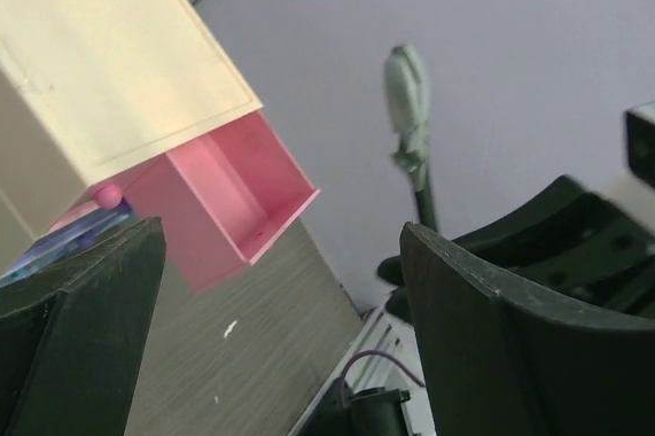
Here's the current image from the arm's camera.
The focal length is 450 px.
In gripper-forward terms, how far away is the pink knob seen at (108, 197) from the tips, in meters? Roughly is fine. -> around 0.11 meters
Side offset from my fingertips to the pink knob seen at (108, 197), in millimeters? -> 126 millimeters left
